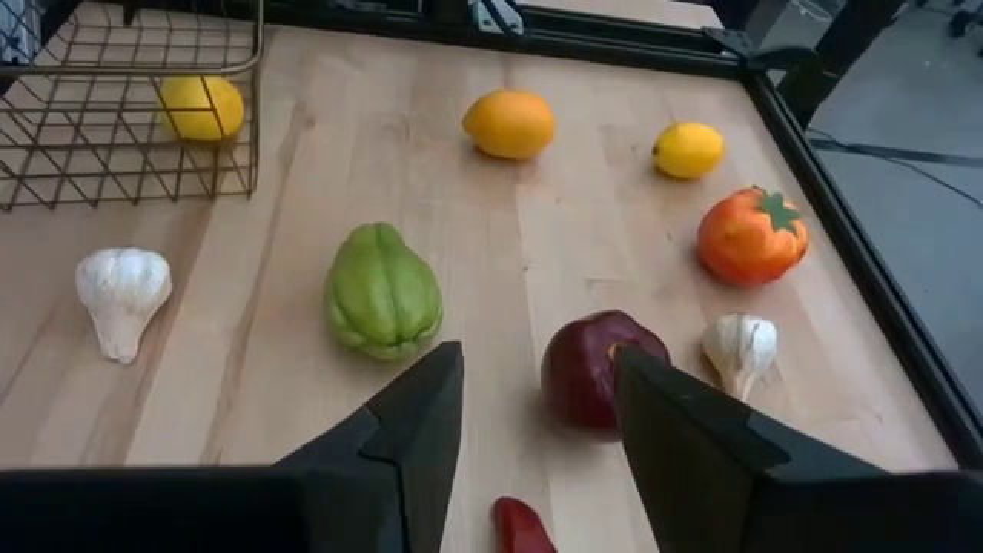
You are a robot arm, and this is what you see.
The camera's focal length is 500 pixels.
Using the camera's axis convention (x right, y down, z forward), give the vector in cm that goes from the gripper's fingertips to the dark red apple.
(4.0, 2.9, 15.1)
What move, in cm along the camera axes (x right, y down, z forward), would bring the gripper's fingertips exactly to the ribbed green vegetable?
(-7.7, -1.2, 18.1)
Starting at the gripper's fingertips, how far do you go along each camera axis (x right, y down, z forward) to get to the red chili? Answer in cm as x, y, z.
(0.3, 11.2, 15.1)
